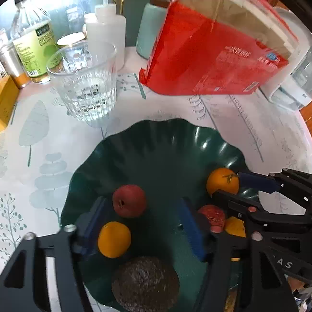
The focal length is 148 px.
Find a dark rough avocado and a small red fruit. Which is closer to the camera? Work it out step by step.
Dark rough avocado: pixel (146, 283), depth ≈ 8.2 cm
Small red fruit: pixel (128, 201), depth ≈ 12.4 cm
Depths: 8.2 < 12.4
Closer: dark rough avocado
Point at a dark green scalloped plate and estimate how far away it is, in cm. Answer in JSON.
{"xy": [166, 143], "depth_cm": 17.0}
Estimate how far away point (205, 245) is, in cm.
6.4
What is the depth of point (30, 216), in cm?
13.8
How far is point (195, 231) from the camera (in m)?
0.076
